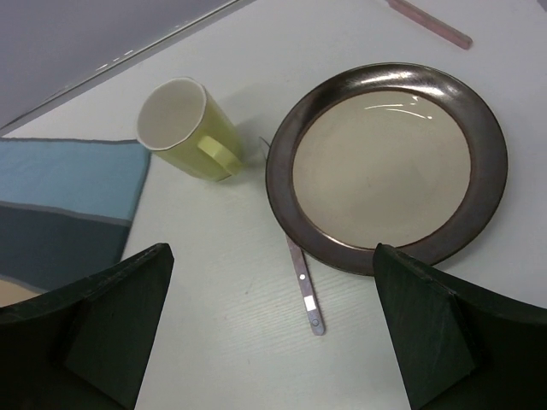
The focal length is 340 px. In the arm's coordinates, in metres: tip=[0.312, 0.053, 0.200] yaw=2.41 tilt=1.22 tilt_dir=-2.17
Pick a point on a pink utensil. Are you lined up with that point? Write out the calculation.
Pink utensil: at (305, 294)
Going straight down, the gripper lands at: (344, 289)
Gap right in the picture ≈ -0.038 m
Gap up in the picture ≈ -0.004 m
Picture right, in the arm's axes = (cos(yaw), sin(yaw)) = (cos(2.41), sin(2.41)) = (-0.744, 0.668)
Picture up, in the arm's axes = (-sin(yaw), cos(yaw)) = (-0.668, -0.744)
Move = gap right * picture right + gap up * picture up = -0.038 * (-0.744, 0.668) + (-0.004) * (-0.668, -0.744) = (0.031, -0.022) m
Goal = tip + move = (0.312, 0.053) + (0.031, -0.022) = (0.343, 0.031) m
Distance to move = sqrt(0.031^2 + (-0.022)^2) = 0.038 m
Lined up (within 0.02 m)? 0.038 >= 0.02, so no
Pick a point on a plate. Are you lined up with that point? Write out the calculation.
Plate: at (389, 162)
Going straight down, the gripper lands at: (344, 289)
Gap right in the picture ≈ 0.056 m
Gap up in the picture ≈ 0.125 m
Picture right, in the arm's axes = (cos(yaw), sin(yaw)) = (cos(2.41), sin(2.41)) = (-0.744, 0.668)
Picture up, in the arm's axes = (-sin(yaw), cos(yaw)) = (-0.668, -0.744)
Move = gap right * picture right + gap up * picture up = 0.056 * (-0.744, 0.668) + 0.125 * (-0.668, -0.744) = (-0.125, -0.056) m
Goal = tip + move = (0.312, 0.053) + (-0.125, -0.056) = (0.187, -0.003) m
Distance to move = sqrt((-0.125)^2 + (-0.056)^2) = 0.137 m
Lined up (within 0.02 m)? 0.137 >= 0.02, so no
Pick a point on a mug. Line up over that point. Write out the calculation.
Mug: at (183, 128)
Going straight down, the gripper lands at: (344, 289)
Gap right in the picture ≈ -0.130 m
Gap up in the picture ≈ 0.151 m
Picture right, in the arm's axes = (cos(yaw), sin(yaw)) = (cos(2.41), sin(2.41)) = (-0.744, 0.668)
Picture up, in the arm's axes = (-sin(yaw), cos(yaw)) = (-0.668, -0.744)
Move = gap right * picture right + gap up * picture up = -0.130 * (-0.744, 0.668) + 0.151 * (-0.668, -0.744) = (-0.004, -0.199) m
Goal = tip + move = (0.312, 0.053) + (-0.004, -0.199) = (0.308, -0.146) m
Distance to move = sqrt((-0.004)^2 + (-0.199)^2) = 0.199 m
Already lined up (within 0.02 m)? 0.199 >= 0.02, so no
